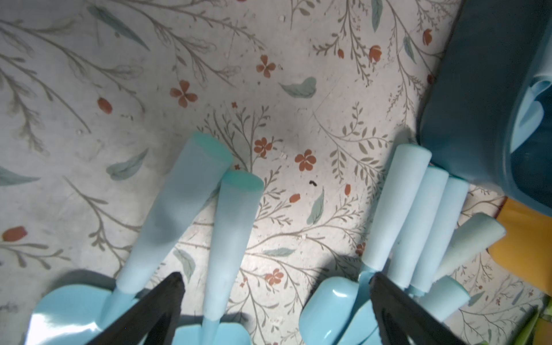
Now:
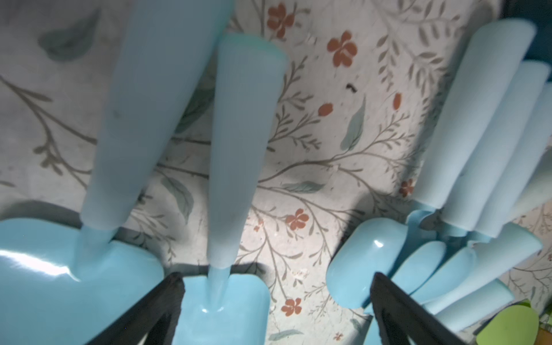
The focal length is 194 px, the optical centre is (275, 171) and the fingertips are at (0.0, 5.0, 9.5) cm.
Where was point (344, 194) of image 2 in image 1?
[311, 256]
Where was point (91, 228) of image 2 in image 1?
[122, 291]
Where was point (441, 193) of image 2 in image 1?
[381, 258]
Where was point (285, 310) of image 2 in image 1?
out of view
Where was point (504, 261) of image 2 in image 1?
[442, 310]
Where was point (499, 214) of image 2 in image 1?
[427, 274]
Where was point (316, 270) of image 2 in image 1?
[290, 318]
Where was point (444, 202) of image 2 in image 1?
[383, 265]
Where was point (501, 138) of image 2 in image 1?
[421, 219]
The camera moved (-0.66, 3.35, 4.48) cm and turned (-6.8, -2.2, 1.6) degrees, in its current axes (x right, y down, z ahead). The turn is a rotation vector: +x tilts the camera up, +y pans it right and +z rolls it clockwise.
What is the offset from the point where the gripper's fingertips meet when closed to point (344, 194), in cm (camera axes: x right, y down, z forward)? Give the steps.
Match in image 1: (311, 256)
Lens distortion: small, but non-square pixels can throw off triangulation
Depth ≈ 13.2 cm
Right of the camera = (x - centre x) * depth / focal length = (344 - 275) * 13.2 / 194 = 4.7 cm
Down from the camera = (y - centre y) * depth / focal length = (194 - 171) * 13.2 / 194 = 1.6 cm
Offset = (right, down, depth) - fingertips = (4.7, 1.6, 13.2) - (0.0, 5.0, 9.5) = (4.7, -3.4, 3.7) cm
Between the fingers? no
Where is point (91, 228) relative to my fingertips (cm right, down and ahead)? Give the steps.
Match in image 1: (122, 291)
Lens distortion: small
With the camera's turn undone = (122, 291) rotated by (6.8, 2.2, -1.6) degrees = (145, 262)
Disparity in x = 145 - 91 = 54 px
Pixels from centre = 145 - 275 = -130 px
Depth = (focal length * move right - pixels from centre * move ahead) / disparity = (194 * (-0.66) - (-130) * 4.48) / 54 = (-128.04 - (-582.4)) / 54 = 454.36 / 54 = 8.4 cm
Right of the camera ≈ -8.0 cm
Down from the camera ≈ 2.3 cm
Offset = (right, down, depth) - fingertips = (-8.0, 2.3, 8.4) - (0.0, 5.0, 9.5) = (-8.0, -2.7, -1.1) cm
Between the fingers? no
